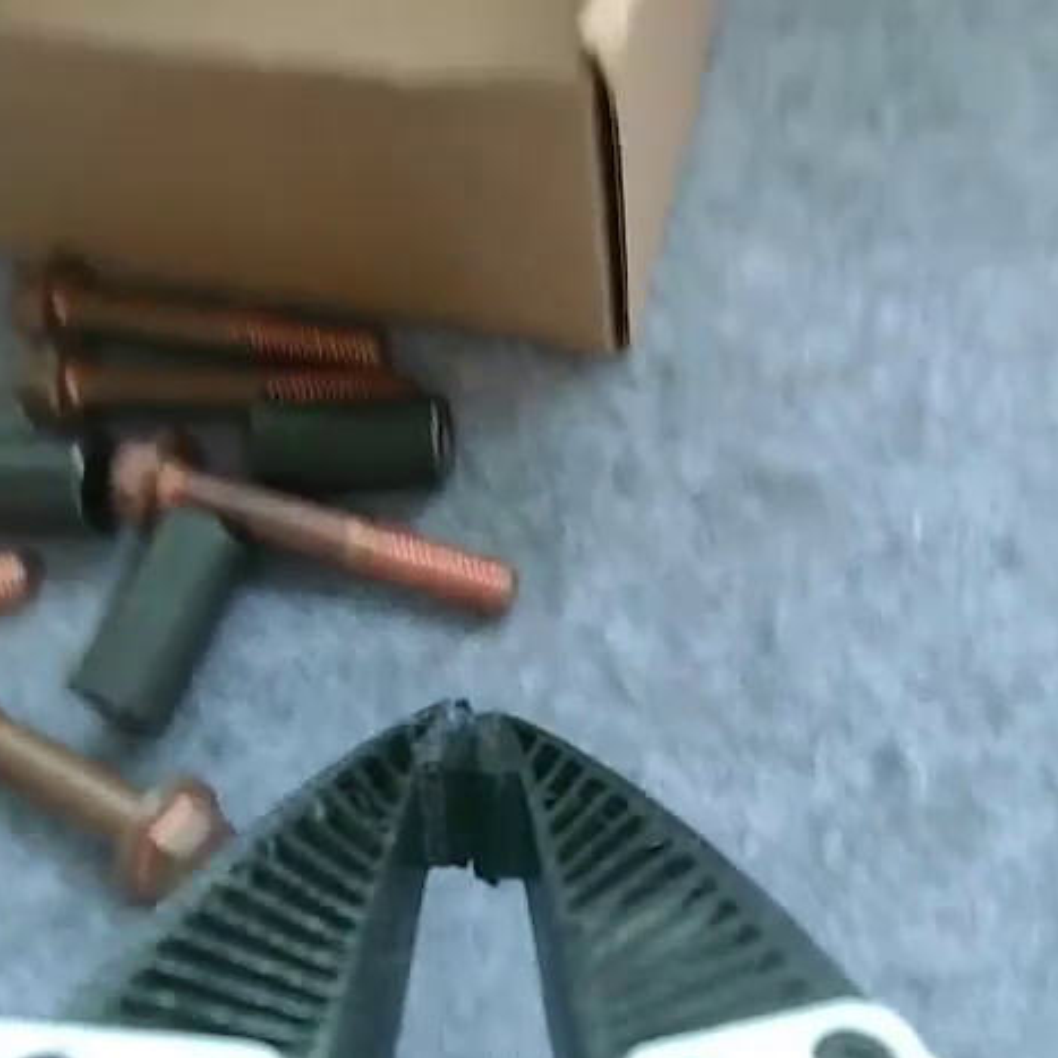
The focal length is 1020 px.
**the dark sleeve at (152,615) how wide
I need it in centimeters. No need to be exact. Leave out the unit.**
2

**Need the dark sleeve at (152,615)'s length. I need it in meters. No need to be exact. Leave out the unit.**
0.04

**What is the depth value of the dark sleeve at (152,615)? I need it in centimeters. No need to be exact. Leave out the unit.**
17

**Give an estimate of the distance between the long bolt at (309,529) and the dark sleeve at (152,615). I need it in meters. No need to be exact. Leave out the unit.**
0.03

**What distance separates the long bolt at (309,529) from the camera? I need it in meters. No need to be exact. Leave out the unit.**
0.18

